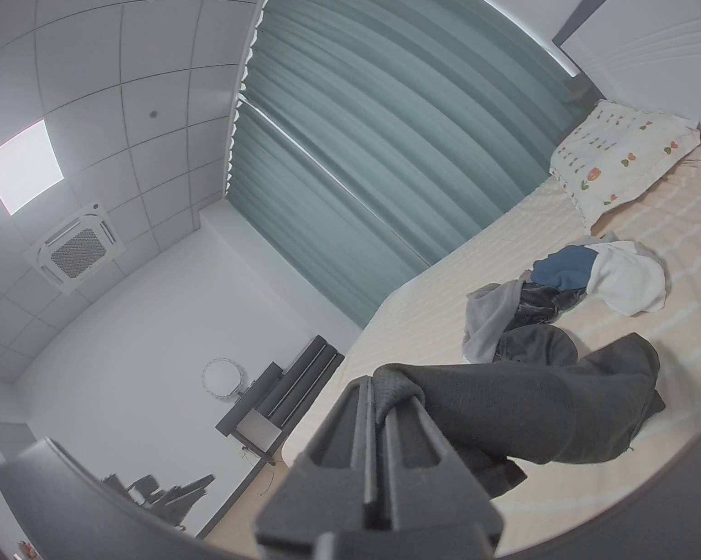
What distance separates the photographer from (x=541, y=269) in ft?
1.50

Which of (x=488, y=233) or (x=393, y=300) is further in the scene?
(x=393, y=300)

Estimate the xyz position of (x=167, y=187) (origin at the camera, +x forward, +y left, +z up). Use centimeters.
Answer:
(216.4, 208.7, 98.3)

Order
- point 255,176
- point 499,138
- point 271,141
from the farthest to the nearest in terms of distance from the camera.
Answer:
1. point 255,176
2. point 271,141
3. point 499,138

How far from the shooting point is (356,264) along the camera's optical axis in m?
2.54

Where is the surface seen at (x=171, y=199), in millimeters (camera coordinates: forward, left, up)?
(2353, 2171, 904)

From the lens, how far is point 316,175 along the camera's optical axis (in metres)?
2.07

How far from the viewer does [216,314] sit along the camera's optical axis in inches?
116.50

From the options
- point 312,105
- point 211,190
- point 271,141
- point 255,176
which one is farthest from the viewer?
point 211,190

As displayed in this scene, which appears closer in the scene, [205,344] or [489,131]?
[489,131]

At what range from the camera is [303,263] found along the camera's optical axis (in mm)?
3084

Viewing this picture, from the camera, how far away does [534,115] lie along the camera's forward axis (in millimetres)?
914

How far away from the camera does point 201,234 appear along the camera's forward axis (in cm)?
322.4

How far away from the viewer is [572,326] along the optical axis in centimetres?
36.9

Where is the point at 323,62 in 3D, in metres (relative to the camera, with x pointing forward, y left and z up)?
(1.326, 0.239, 1.607)

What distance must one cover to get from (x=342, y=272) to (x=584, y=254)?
2.48 metres

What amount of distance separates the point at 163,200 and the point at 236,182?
3.176 ft

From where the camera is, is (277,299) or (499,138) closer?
(499,138)

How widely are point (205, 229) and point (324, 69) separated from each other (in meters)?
2.81

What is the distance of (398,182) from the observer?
167.9 centimetres

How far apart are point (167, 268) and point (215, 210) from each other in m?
1.08

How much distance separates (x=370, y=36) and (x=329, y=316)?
3.02 metres

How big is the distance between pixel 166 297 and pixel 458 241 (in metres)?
3.53
